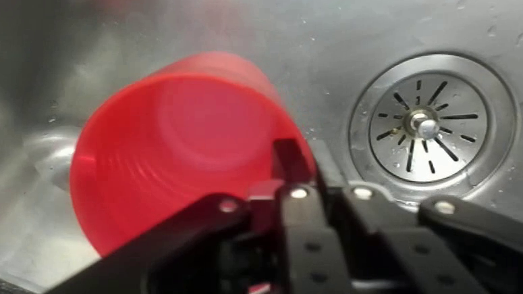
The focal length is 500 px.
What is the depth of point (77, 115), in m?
0.357
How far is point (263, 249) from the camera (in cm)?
12.3
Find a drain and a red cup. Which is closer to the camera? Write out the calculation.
Drain: at (433, 119), depth ~ 34.2 cm
Red cup: at (175, 140), depth ~ 22.8 cm
Depths: 22.8 < 34.2
Closer to the camera: red cup
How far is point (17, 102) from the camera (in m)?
0.321
